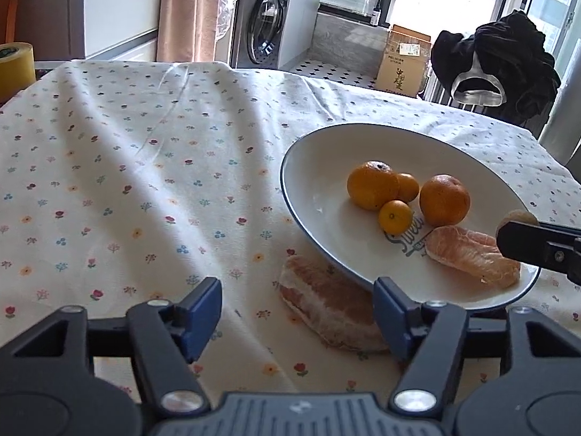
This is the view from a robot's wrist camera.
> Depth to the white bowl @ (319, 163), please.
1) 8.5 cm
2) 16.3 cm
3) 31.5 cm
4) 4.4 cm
3)
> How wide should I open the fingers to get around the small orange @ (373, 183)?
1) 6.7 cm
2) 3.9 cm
2)
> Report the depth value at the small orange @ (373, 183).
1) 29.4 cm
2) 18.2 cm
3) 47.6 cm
1)
